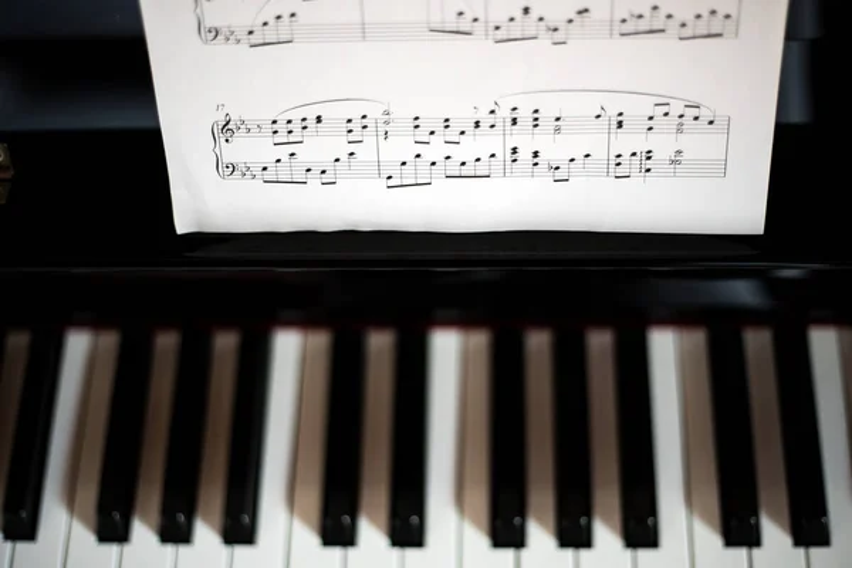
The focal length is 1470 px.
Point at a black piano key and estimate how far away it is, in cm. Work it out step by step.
Location: (635, 439)
Edge pixels: (629, 328), (641, 547)
Apparent size = √((641 − 629)² + (547 − 328)²) = 219 px
Real size ≈ 9.2 cm
Distance from the camera = focal length × real size / apparent size = 1470 × 9.2 / 219 = 61.8 cm
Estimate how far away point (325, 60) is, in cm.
56.6
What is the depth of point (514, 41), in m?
0.56
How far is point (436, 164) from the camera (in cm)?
57.6
